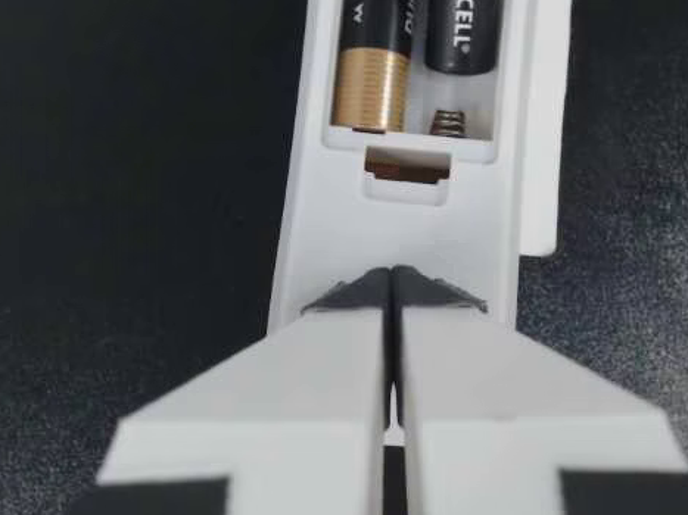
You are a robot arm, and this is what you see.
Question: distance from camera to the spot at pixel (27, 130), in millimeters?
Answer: 200

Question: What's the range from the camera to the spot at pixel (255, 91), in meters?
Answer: 0.198

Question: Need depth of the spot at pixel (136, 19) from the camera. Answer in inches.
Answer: 7.9

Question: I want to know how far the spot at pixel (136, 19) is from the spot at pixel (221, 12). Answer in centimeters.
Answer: 1.8

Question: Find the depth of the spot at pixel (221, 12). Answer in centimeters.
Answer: 20.0

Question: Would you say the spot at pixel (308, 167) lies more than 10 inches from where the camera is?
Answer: no

